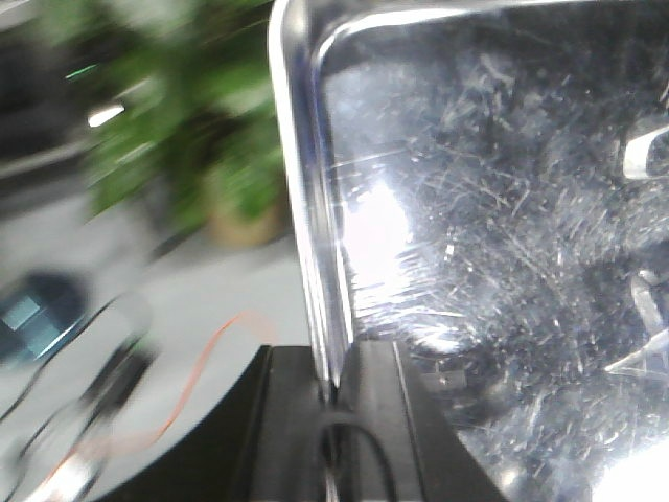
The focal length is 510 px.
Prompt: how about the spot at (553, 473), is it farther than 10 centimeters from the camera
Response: yes

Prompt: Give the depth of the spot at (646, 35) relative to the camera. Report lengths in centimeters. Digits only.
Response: 16.3

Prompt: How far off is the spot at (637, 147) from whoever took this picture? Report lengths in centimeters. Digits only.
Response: 16.7

